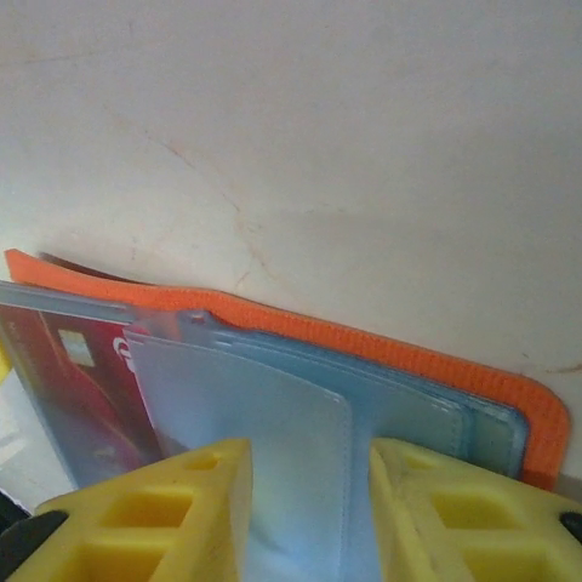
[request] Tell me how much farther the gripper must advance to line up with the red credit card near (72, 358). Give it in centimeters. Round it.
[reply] 4 cm
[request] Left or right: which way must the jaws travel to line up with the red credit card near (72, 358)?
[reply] left
